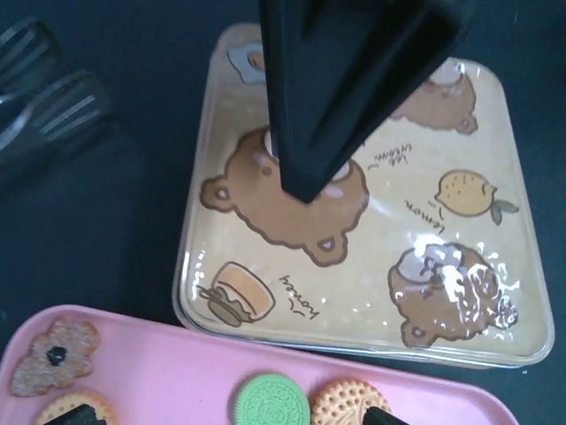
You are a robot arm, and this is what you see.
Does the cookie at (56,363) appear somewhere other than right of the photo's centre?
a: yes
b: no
a
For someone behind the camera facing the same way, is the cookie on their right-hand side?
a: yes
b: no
b
